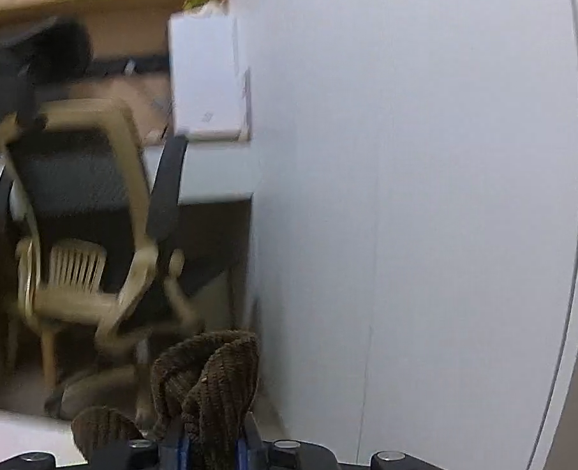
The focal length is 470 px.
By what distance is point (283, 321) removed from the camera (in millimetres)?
1175

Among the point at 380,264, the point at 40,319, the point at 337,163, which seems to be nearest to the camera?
the point at 380,264

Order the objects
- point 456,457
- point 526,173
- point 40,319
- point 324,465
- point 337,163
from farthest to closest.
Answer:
point 40,319, point 337,163, point 456,457, point 526,173, point 324,465

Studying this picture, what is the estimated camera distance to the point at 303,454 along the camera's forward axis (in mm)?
91

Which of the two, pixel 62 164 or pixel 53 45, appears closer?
pixel 53 45

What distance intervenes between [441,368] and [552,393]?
0.183 metres

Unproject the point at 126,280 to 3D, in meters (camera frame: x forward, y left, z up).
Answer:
(1.012, 0.357, -0.096)

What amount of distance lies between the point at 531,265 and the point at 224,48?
1225mm

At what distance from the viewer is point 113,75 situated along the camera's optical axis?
5.384ft

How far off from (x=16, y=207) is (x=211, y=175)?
0.544 meters

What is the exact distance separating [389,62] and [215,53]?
921 millimetres

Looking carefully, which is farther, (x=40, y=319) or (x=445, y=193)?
(x=40, y=319)

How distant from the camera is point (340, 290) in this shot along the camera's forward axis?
821 mm

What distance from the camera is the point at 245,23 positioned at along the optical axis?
1.271m

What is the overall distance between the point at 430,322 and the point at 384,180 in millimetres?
201

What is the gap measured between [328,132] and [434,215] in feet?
1.082

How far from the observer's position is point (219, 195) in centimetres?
134.2

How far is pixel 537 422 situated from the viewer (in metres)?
0.368

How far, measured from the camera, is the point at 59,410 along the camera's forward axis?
3.897ft

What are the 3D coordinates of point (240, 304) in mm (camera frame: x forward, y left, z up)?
(1620, 166, -238)

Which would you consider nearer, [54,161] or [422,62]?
[422,62]

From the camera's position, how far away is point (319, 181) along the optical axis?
88.1cm

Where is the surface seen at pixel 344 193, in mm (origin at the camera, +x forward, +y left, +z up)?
(771, -90, 67)
